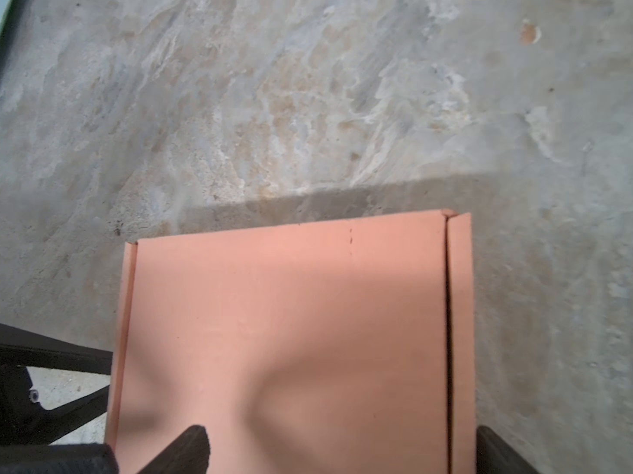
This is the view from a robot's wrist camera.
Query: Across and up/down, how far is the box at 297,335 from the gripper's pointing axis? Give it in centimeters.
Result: left by 1.1 cm, then up by 2.3 cm
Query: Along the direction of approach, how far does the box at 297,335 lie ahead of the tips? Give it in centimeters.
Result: roughly 2.3 cm
